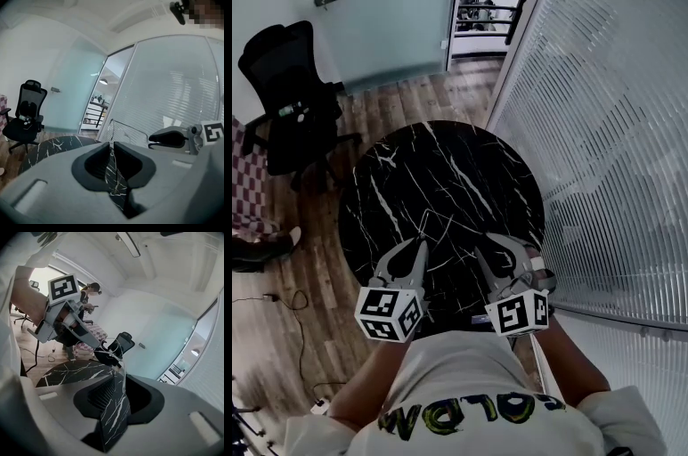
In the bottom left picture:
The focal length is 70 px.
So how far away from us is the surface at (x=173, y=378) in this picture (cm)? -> approximately 123.9cm
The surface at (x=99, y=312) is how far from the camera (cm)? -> approximately 273.8cm
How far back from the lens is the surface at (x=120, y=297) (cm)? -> approximately 219.0cm
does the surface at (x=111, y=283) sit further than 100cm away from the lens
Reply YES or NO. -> YES
